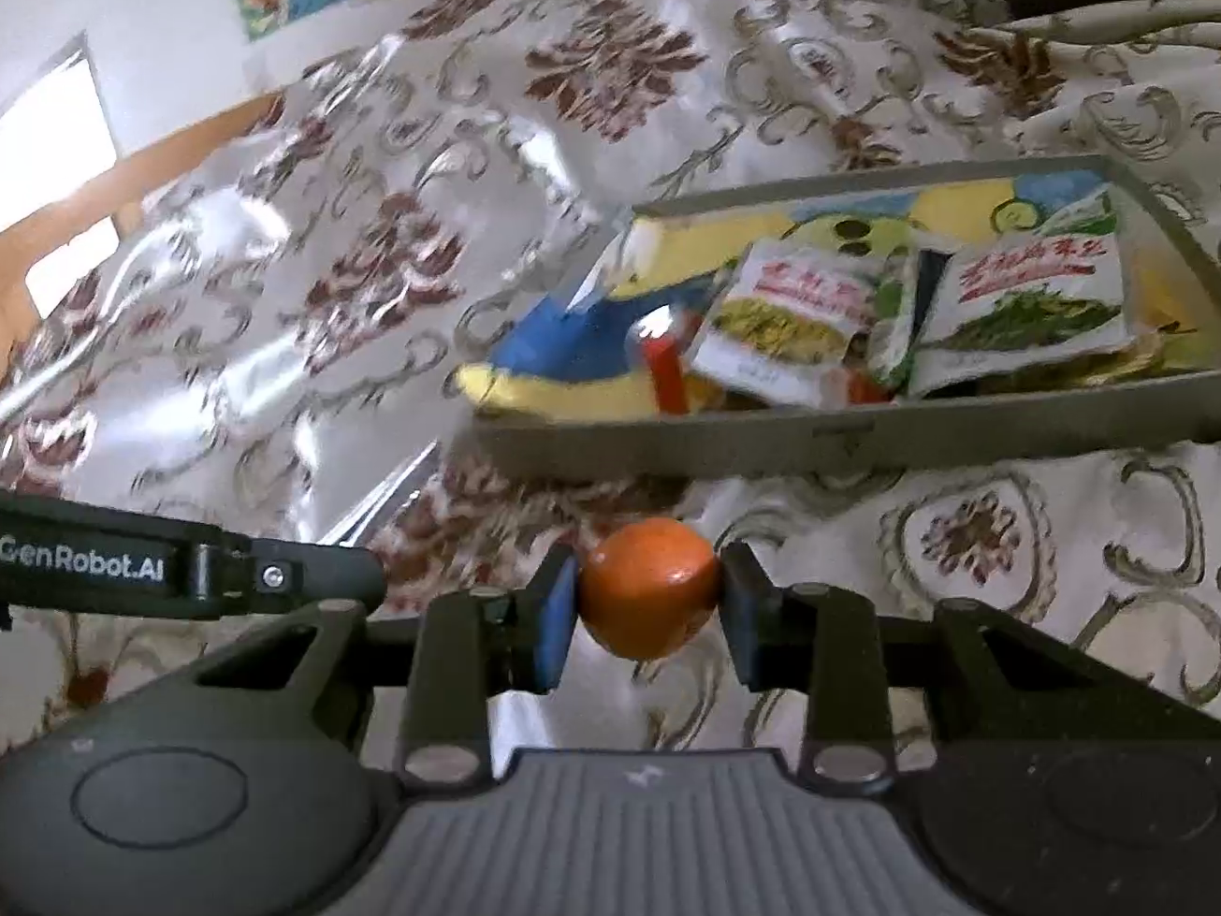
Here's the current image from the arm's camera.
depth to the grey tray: 25.6 cm
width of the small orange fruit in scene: 3.0 cm
